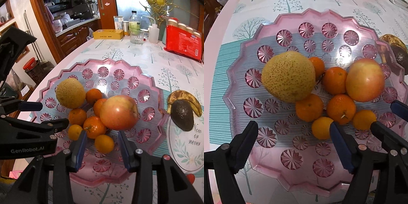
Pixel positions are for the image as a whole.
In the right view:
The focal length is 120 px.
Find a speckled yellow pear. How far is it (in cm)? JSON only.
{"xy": [288, 76], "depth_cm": 11.8}
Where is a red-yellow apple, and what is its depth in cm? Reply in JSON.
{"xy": [365, 79], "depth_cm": 12.9}
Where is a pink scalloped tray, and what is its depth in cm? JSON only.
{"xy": [272, 25], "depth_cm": 17.0}
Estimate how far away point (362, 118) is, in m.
0.146
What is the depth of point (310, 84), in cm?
13.3
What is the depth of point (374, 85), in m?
0.127
